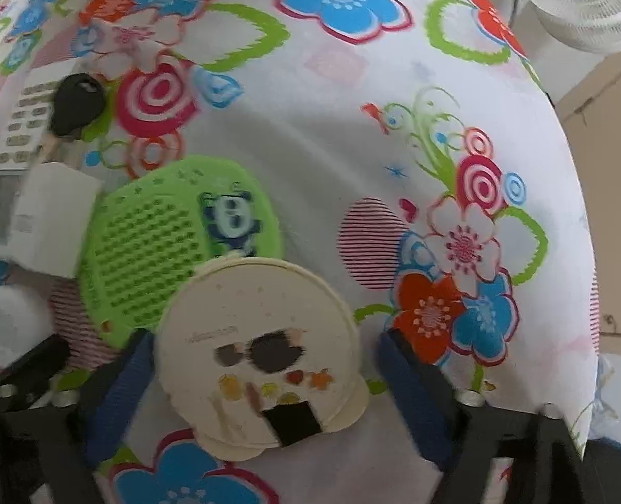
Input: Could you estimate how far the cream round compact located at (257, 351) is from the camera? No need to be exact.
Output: The camera's distance to the cream round compact located at (257, 351) comes out to 105 millimeters.
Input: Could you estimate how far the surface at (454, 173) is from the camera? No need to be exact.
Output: The surface at (454, 173) sits 133 millimeters from the camera.
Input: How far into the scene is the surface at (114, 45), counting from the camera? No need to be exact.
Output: Seen from the camera, the surface at (114, 45) lies at a depth of 139 millimeters.
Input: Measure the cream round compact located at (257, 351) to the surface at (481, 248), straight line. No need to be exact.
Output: Between the cream round compact located at (257, 351) and the surface at (481, 248), the distance is 104 millimeters.
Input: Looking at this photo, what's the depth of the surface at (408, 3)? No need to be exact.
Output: The z-distance from the camera to the surface at (408, 3) is 149 millimeters.
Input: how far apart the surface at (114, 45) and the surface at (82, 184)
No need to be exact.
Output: The surface at (82, 184) lies at a distance from the surface at (114, 45) of about 109 millimeters.
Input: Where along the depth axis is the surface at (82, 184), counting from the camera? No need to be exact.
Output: The photo places the surface at (82, 184) at a depth of 107 millimeters.
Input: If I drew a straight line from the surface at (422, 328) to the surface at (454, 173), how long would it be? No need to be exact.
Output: The surface at (454, 173) lies at a distance from the surface at (422, 328) of about 70 millimeters.
